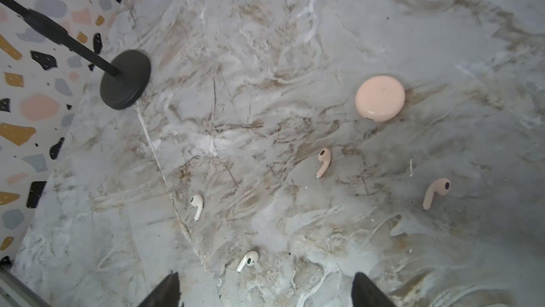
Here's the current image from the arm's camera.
from the fingertips, is the pink case @ (380,98) under 4.7 inches away
Answer yes or no.
Answer:
No.
